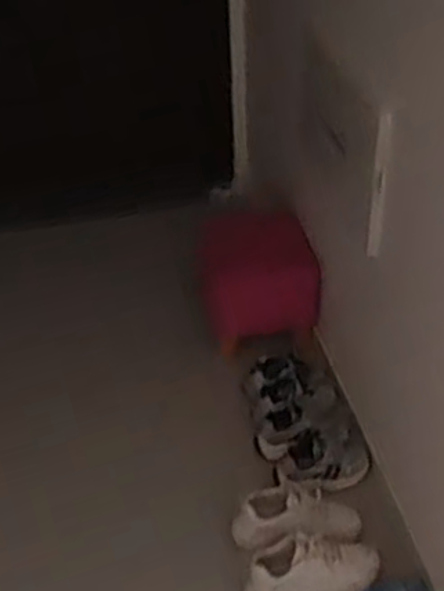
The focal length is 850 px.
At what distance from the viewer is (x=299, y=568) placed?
4.502 ft

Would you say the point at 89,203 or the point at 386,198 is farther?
the point at 89,203

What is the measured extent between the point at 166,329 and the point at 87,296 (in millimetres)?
211

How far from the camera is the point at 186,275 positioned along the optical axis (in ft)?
6.740

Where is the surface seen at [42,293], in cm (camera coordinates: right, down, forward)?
(-41.9, -0.4, 206.2)

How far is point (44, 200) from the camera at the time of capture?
218.2cm

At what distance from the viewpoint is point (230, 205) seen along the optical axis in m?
2.236

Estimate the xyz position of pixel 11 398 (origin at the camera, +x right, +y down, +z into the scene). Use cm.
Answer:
(-45.8, 22.8, 192.4)

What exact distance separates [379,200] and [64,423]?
92.5cm

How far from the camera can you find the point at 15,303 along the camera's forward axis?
204.0 centimetres

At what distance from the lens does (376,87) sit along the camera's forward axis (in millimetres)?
1397

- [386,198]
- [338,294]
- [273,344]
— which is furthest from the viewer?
[273,344]

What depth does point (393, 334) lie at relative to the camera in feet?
4.747

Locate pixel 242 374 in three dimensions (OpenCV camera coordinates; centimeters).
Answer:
(4.5, 16.7, 177.8)

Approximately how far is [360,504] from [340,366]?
280 mm

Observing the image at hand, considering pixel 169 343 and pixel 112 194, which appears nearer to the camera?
pixel 169 343

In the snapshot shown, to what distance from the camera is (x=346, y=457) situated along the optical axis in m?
1.566

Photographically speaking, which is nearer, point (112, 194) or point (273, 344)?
point (273, 344)

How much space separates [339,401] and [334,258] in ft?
1.038

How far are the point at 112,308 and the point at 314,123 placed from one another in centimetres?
71.3

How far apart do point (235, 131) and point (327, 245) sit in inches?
24.87

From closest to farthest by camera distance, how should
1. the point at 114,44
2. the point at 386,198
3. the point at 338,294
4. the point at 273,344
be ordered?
the point at 386,198 < the point at 338,294 < the point at 273,344 < the point at 114,44
